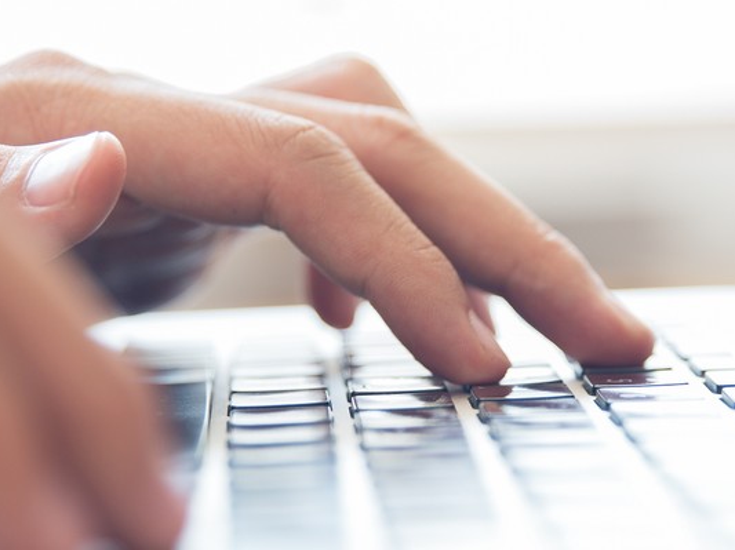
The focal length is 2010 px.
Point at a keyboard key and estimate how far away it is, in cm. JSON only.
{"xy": [654, 393], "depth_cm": 28.9}
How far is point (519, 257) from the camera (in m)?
0.333
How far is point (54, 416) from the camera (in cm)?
21.4
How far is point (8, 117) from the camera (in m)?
0.349
